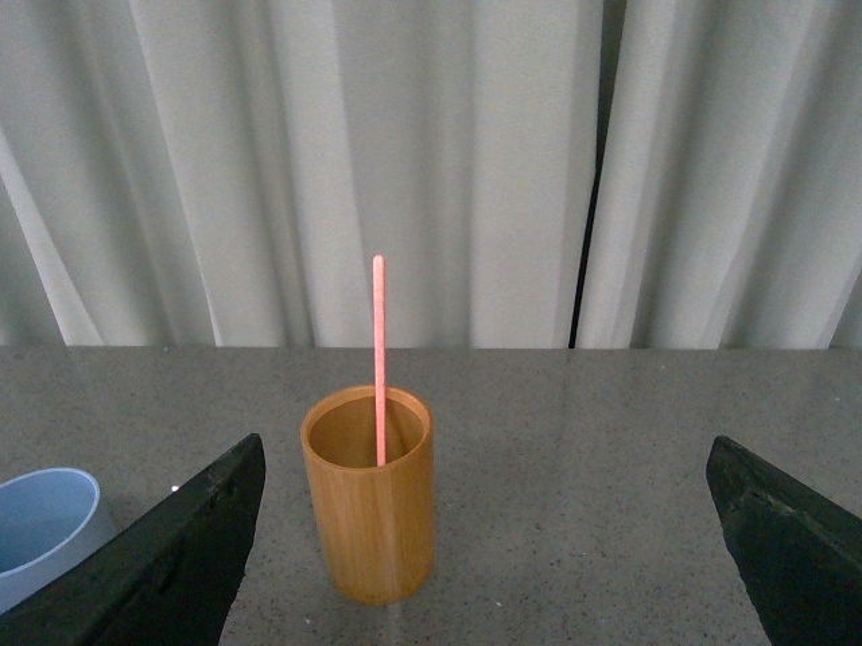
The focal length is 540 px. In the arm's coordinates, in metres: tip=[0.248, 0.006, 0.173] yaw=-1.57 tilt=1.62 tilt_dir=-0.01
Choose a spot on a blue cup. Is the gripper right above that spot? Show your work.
Blue cup: pixel (55, 521)
Where the gripper would land: below the image
Offset right in the image ≈ -0.255 m
Offset up in the image ≈ 0.169 m
Image right, in the arm's axes = (cos(yaw), sin(yaw)) = (cos(-1.57), sin(-1.57)) = (0.001, -1.000)
Image up, in the arm's axes = (-sin(yaw), cos(yaw)) = (1.000, 0.001)
Move = offset right · image right + offset up · image up = -0.255 · (0.001, -1.000) + 0.169 · (1.000, 0.001) = (0.169, 0.255) m
Goal = tip + move = (0.248, 0.006) + (0.169, 0.255) = (0.417, 0.261) m
Distance to move = √(0.169² + 0.255²) = 0.306 m
Lined up (within 0.02 m)? 0.306 ≥ 0.02, so no
